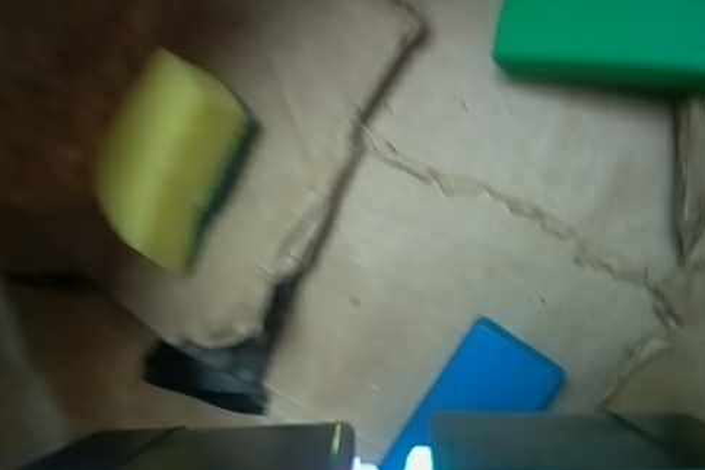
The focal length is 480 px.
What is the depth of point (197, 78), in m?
0.146
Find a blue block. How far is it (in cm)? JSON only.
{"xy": [494, 374], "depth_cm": 13.9}
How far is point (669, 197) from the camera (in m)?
0.132
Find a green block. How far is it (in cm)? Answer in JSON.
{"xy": [653, 16], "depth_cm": 10.8}
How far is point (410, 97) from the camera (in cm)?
15.3
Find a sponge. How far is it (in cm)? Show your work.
Position in the image: (177, 146)
Edge pixels: (127, 242), (212, 76)
Size in pixels = √((212 - 127)² + (242 - 76)²) = 186 px
Physical size ≈ 6.0 cm
Distance = focal length × physical size / size in pixels = 480 × 6.0 / 186 = 15.5 cm
